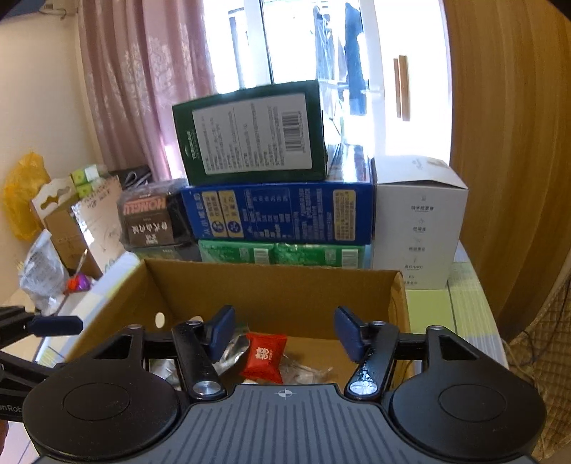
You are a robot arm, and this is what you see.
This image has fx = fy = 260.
Ranking the red candy packet at (x=264, y=357) and point (x=167, y=29) by depth, the farther comes out as point (x=167, y=29).
The depth of point (x=491, y=197) is four hundred millimetres.
The depth of point (x=461, y=166) is three hundred eighty-nine millimetres.
Checking point (x=100, y=362) against point (x=211, y=203), the one with less depth is point (x=100, y=362).
The distance from point (x=491, y=197) to the red candy packet at (x=264, y=357) is four hundred ninety-seven millimetres.
Measured from the camera, point (x=486, y=134) is three hundred thirty-five millimetres away.
Measured from the camera, point (x=241, y=224) is three hundred sixty-seven millimetres away.
